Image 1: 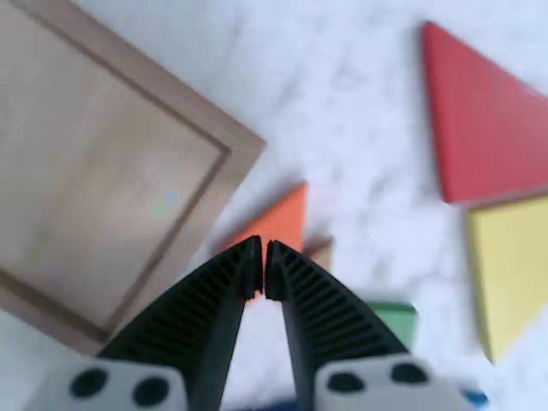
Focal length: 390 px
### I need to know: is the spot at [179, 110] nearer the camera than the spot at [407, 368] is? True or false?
false

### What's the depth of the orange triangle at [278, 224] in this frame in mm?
about 162 mm

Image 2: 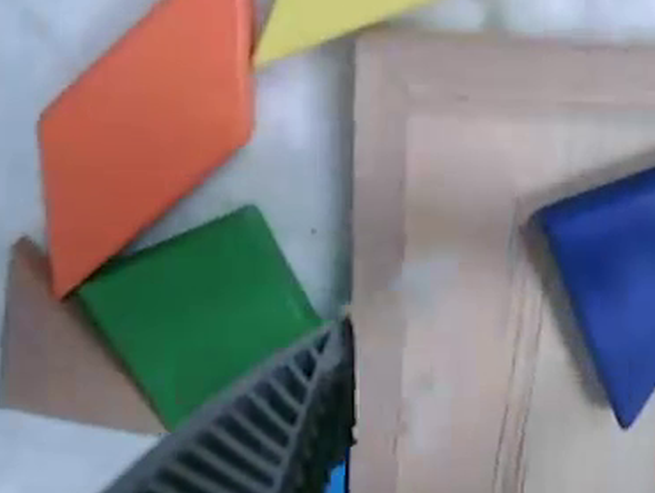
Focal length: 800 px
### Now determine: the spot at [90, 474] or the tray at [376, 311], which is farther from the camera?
the spot at [90, 474]

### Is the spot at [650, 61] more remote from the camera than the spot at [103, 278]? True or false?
false

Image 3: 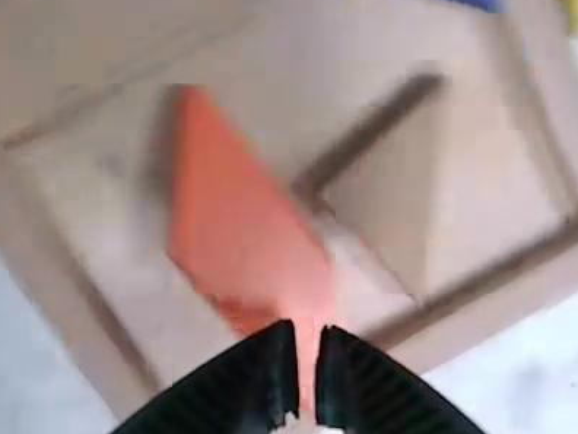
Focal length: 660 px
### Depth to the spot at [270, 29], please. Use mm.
about 140 mm

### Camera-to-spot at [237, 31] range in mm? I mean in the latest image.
about 140 mm

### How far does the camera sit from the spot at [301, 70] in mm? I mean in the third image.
about 142 mm

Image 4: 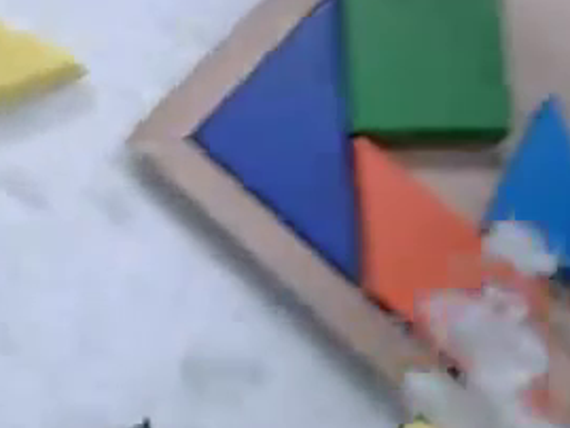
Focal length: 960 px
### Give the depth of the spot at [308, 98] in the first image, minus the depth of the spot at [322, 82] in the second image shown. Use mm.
22 mm

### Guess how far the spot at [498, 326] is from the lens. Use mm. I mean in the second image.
about 156 mm

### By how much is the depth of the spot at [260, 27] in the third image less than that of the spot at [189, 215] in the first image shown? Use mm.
28 mm

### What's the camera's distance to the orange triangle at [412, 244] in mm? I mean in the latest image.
about 189 mm

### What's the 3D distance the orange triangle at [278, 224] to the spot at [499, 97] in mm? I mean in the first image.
about 98 mm

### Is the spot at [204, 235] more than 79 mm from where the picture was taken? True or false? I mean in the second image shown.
true

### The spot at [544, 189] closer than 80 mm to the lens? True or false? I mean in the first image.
false

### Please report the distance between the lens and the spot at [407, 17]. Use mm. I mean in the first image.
about 149 mm

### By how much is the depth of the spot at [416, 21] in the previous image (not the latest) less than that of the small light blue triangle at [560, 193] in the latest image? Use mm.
56 mm

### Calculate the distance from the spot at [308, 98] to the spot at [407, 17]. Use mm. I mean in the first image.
about 47 mm

